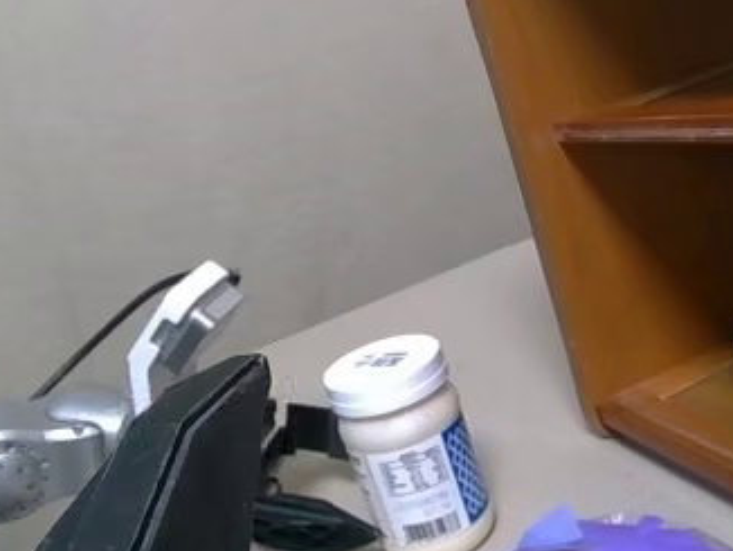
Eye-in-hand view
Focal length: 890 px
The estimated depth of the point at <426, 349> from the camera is 40.4 centimeters.
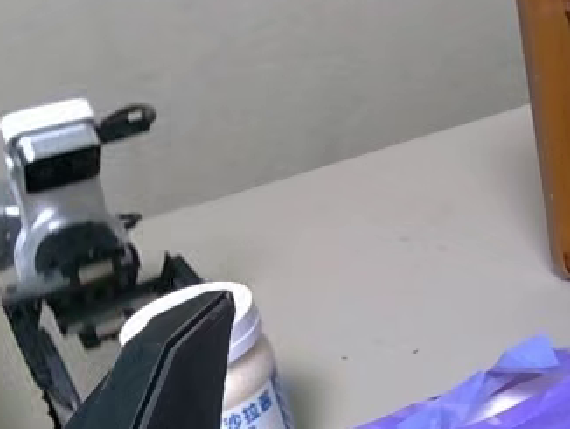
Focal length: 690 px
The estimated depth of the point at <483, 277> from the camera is 44.4 centimeters.
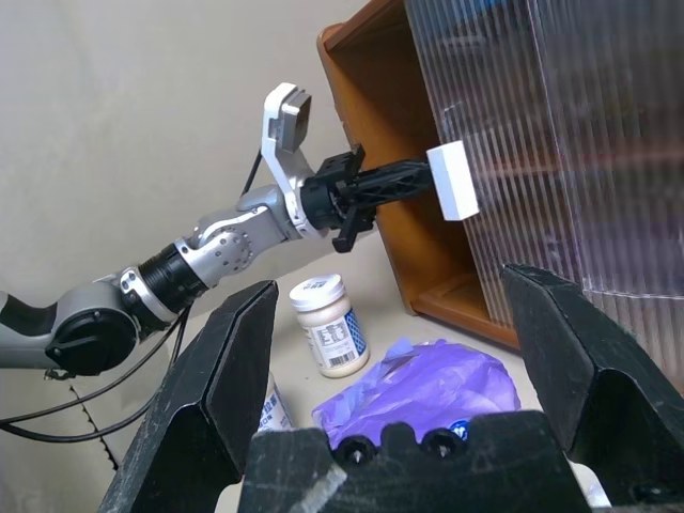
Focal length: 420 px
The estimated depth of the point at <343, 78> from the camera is 43.1 centimeters.
